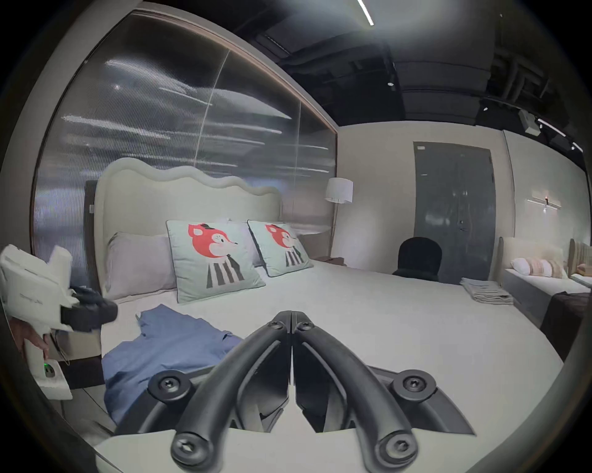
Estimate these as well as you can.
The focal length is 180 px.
From where the picture was taken, point 358,294 is about 0.78 metres away.
As for point 355,91 and point 168,260, the farther away is point 355,91.
The scene depth at point 253,112 is 1.36 metres.
A straight line from point 222,211 to point 358,294 would be 1.03 metres long.
The distance from the camera to point 238,205 is 1.29 metres.
The distance from the camera to point 266,142 is 1.55 metres.
